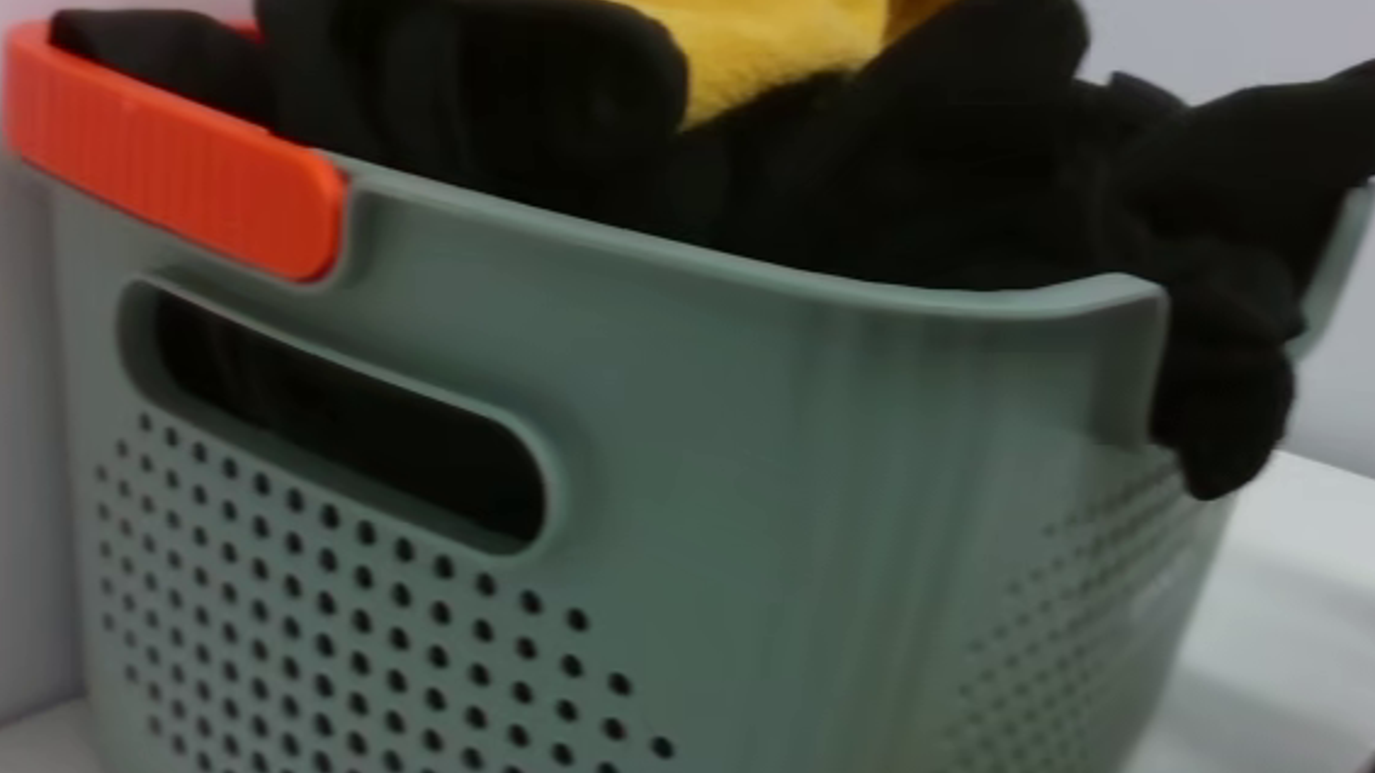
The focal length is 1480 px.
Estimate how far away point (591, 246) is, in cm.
23.3
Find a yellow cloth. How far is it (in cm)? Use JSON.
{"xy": [785, 40], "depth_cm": 29.7}
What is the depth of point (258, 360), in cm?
29.8
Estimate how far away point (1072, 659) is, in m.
0.335
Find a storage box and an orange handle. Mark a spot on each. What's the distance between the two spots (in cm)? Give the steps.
Storage box: at (647, 706), depth ≈ 26.6 cm
Orange handle: at (161, 156), depth ≈ 27.6 cm
Difference in the image plane ≈ 13.5 cm
Depth difference = 27.6 − 26.6 = 1.0 cm
Straight-line distance = √(difference in the image plane² + depth difference²) = √(13.5² + 1.0²) = 13.5 cm
